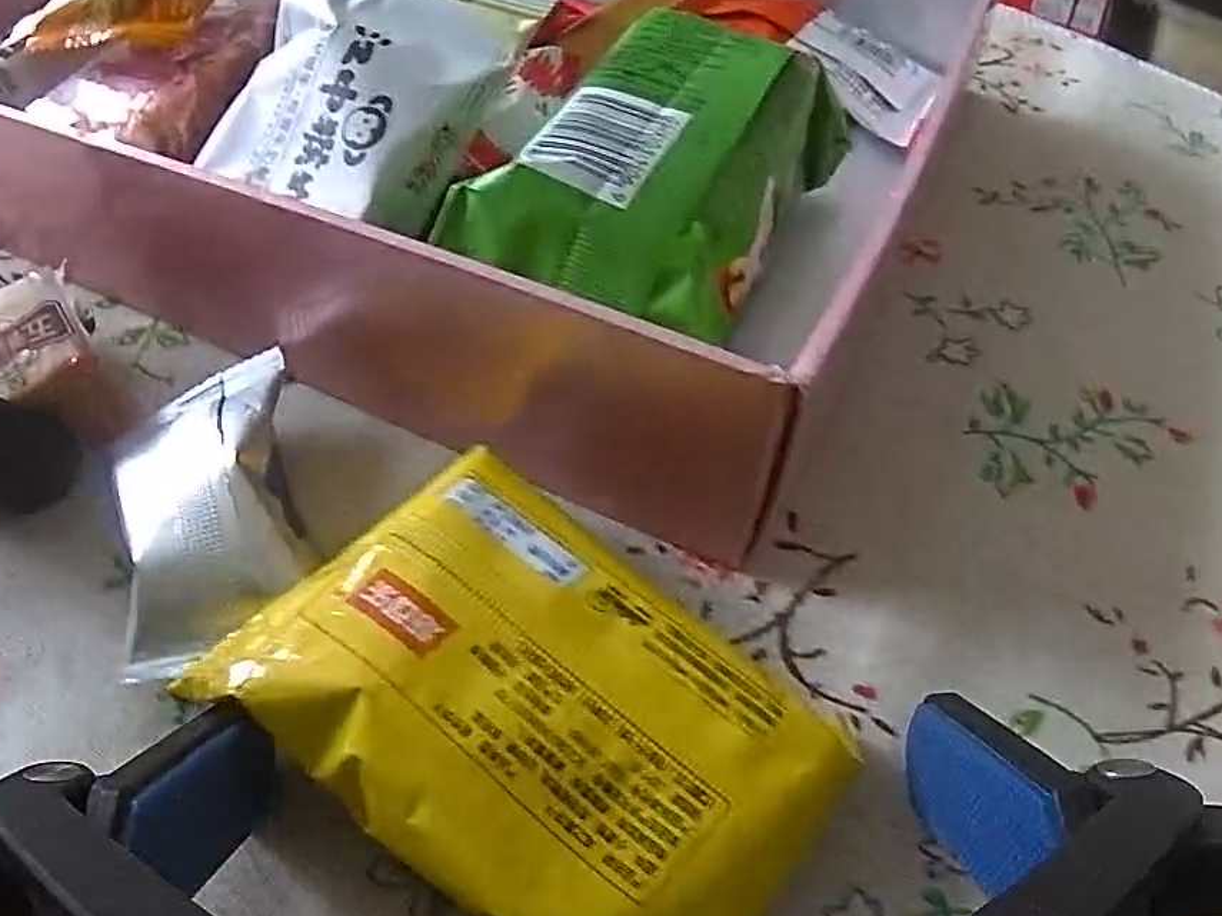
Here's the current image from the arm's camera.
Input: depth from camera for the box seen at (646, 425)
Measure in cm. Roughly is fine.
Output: 16
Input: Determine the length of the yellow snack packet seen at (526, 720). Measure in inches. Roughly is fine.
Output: 3
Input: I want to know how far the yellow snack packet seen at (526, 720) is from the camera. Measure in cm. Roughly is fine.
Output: 12
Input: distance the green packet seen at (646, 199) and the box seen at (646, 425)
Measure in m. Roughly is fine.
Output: 0.04
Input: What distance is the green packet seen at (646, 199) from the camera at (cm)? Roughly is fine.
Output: 17
